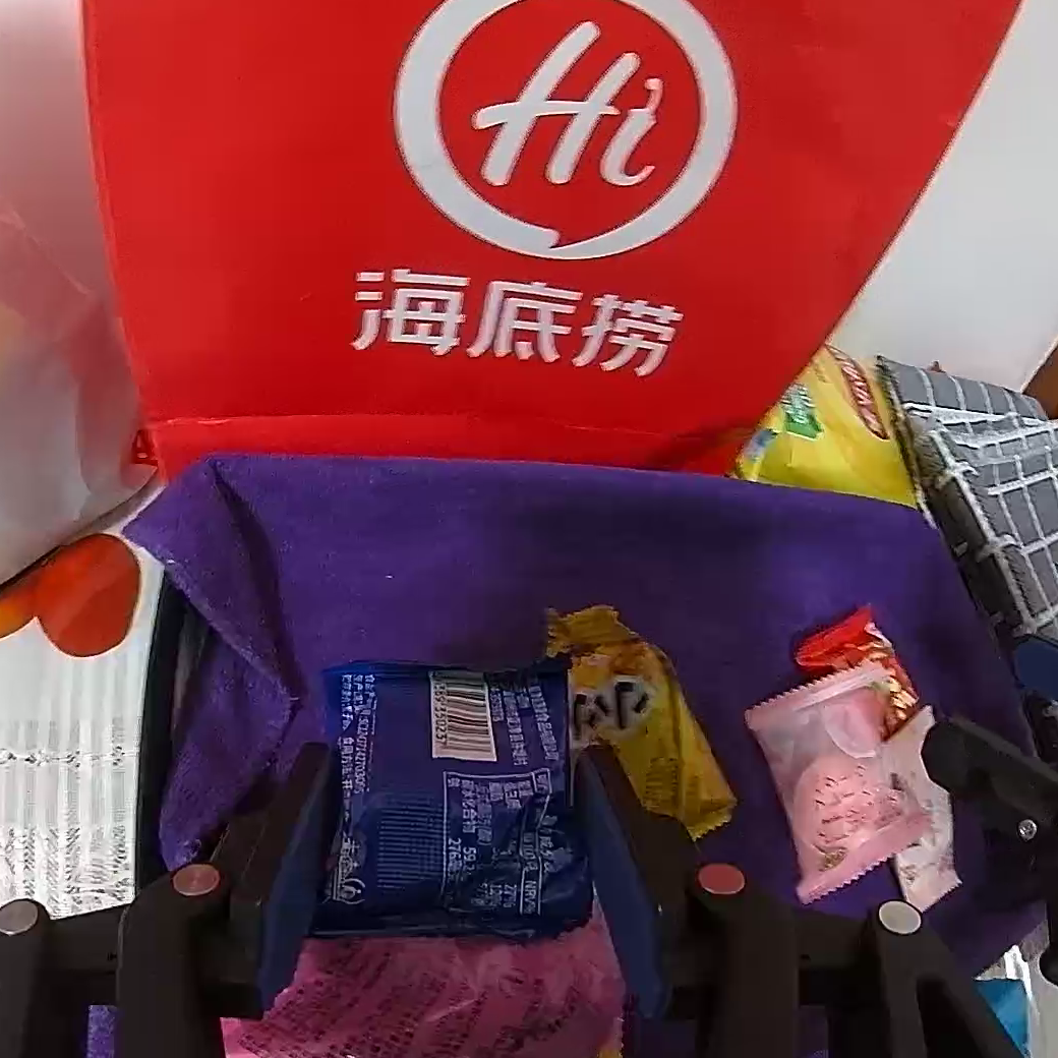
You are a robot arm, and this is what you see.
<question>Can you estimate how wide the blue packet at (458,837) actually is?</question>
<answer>4.0cm wide.</answer>
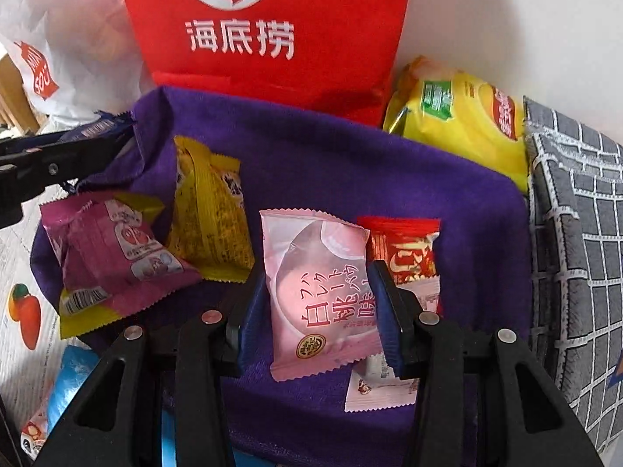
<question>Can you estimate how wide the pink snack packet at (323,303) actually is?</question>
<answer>3.7cm wide.</answer>
